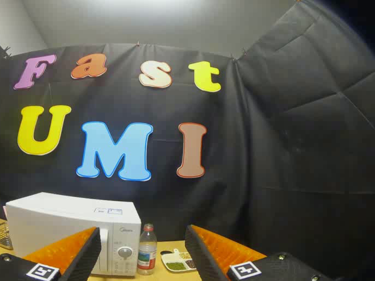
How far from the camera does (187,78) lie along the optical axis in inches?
38.34

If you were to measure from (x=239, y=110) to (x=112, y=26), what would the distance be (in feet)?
4.550

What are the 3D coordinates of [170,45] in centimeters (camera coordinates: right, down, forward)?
(-7.4, -79.4, 112.2)

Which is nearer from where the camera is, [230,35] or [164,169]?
[164,169]

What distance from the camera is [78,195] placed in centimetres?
66.0

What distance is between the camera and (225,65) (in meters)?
1.061

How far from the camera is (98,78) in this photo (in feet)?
2.814

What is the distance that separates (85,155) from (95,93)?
0.386m

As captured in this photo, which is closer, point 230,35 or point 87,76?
point 87,76

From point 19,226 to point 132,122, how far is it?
68.7 cm

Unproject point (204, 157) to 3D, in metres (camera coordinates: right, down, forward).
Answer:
(0.087, 0.092, 0.865)

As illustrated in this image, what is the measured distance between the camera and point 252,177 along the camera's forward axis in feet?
2.622

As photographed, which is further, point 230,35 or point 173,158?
point 230,35

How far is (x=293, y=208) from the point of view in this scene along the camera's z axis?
57.2cm

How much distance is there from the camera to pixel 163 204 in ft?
2.477

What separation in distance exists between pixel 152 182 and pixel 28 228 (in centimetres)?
56.0

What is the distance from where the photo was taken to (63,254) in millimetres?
69
